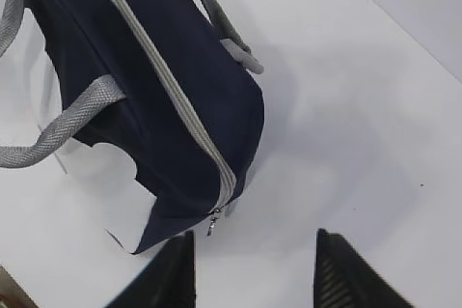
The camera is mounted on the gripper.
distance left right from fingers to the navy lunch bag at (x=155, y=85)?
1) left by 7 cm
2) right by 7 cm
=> 1) left by 7 cm
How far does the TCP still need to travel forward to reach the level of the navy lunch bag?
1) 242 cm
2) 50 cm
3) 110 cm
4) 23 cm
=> 4) 23 cm
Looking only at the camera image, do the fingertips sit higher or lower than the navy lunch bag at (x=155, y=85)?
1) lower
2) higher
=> 1) lower
